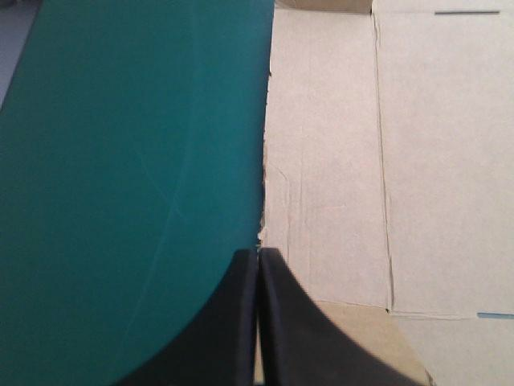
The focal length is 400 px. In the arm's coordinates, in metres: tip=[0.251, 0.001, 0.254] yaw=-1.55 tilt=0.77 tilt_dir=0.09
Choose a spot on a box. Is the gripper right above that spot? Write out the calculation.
Box: pixel (361, 161)
Spot straight below the gripper: (276, 316)
Offset right in the image ≈ 0.080 m
Offset up in the image ≈ 0.122 m
Image right, in the arm's axes = (cos(yaw), sin(yaw)) = (cos(-1.55), sin(-1.55)) = (0.021, -1.000)
Image up, in the arm's axes = (-sin(yaw), cos(yaw)) = (1.000, 0.021)
Move = offset right × image right + offset up × image up = 0.080 × (0.021, -1.000) + 0.122 × (1.000, 0.021) = (0.124, -0.077) m
Target = tip + move = (0.251, 0.001) + (0.124, -0.077) = (0.375, -0.076) m
Distance to move = √(0.124² + (-0.077)²) = 0.146 m
Lined up (within 0.02 m)? 0.146 ≥ 0.02, so no
